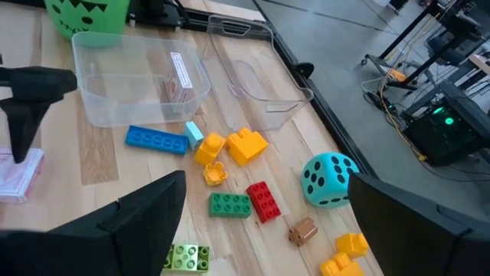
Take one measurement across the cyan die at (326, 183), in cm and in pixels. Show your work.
Real size ≈ 10.5 cm
Endpoints: (319, 206), (336, 153)
Size in the image = √((336 - 319)² + (206 - 153)²) = 56 px
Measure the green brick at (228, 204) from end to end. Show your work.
Real size ≈ 6.8 cm
Endpoints: (209, 204), (251, 206)
Size in the image = √((251 - 209)² + (206 - 204)²) = 42 px
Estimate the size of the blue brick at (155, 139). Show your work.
Real size ≈ 9.5 cm
Endpoints: (127, 134), (186, 145)
Size in the image = √((186 - 127)² + (145 - 134)²) = 60 px
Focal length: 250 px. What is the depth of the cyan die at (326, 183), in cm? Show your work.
Depth = focal length · real size / size in the image = 250 · 10.5 / 56 = 46.9 cm
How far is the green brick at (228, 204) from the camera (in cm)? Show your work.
Depth = focal length · real size / size in the image = 250 · 6.8 / 42 = 40.5 cm
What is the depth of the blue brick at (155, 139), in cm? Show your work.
Depth = focal length · real size / size in the image = 250 · 9.5 / 60 = 39.6 cm
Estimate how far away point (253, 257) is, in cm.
37.6
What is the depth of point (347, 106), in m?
2.74
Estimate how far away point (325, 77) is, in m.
2.95
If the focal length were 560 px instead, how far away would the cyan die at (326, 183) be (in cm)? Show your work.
Depth = focal length · real size / size in the image = 560 · 10.5 / 56 = 105.0 cm
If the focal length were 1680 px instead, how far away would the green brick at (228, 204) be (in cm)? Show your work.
Depth = focal length · real size / size in the image = 1680 · 6.8 / 42 = 272.0 cm
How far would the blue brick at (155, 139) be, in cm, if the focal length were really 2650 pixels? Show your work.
Depth = focal length · real size / size in the image = 2650 · 9.5 / 60 = 419.6 cm
